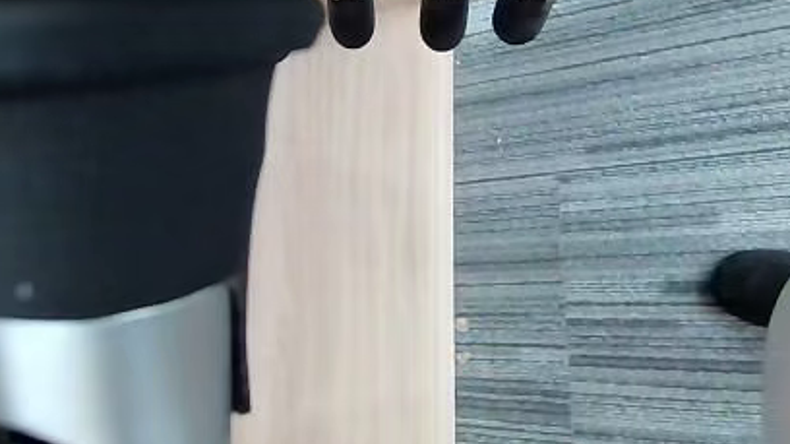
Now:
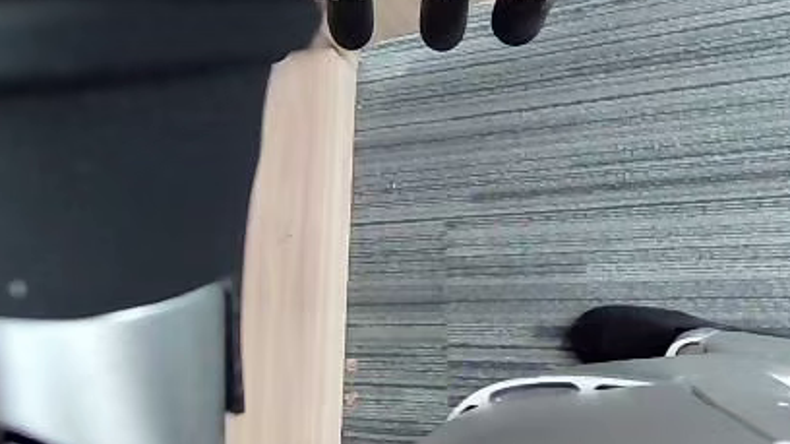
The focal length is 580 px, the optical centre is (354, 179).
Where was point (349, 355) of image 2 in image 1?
[459, 315]
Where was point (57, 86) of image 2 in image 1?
on the gripper
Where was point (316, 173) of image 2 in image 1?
[419, 131]
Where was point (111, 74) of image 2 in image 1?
on the gripper
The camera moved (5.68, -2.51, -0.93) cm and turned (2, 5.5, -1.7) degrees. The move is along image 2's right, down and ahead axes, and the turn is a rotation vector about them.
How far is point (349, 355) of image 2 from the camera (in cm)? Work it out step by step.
Same point in image 1: (459, 315)
Lens distortion: small
Corrected for the turn = (459, 315) rotated by (-2, -5.5, 1.7) degrees = (399, 337)
Disparity in x = 399 - 349 = 50 px
Pixels from centre = 399 - 354 = 45 px
Depth = (focal length · move right - pixels from centre · move ahead) / disparity = (580 · 5.68 - 45 · (-0.93)) / 50 = (3294.4 - (-41.85)) / 50 = 3336.25 / 50 = 66.7 cm
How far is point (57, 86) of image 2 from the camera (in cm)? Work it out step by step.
Same point in image 1: it moves with the camera, so can't triangulate
Estimated depth ≈ 4.8 cm
